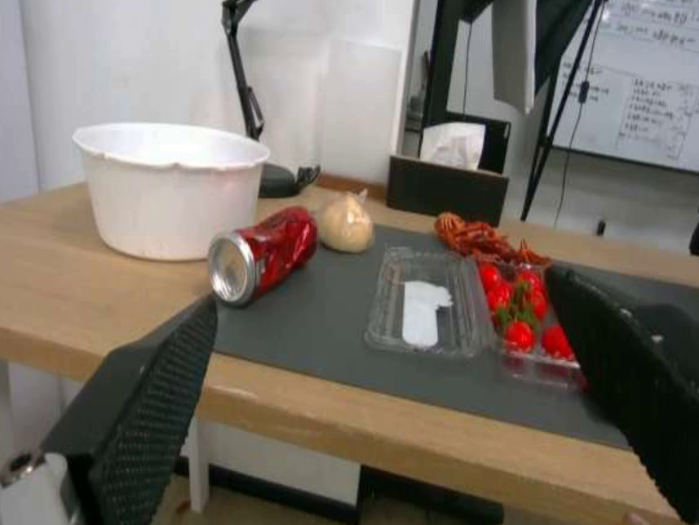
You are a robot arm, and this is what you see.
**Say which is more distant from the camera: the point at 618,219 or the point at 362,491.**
The point at 618,219.

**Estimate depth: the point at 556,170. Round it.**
~107 inches.

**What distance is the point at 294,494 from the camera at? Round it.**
~47 inches.

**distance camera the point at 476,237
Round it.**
~24 inches.

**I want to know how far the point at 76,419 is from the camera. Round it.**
~3 inches.

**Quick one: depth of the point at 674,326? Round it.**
~3 inches.

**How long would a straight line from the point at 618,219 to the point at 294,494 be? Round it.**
~105 inches.

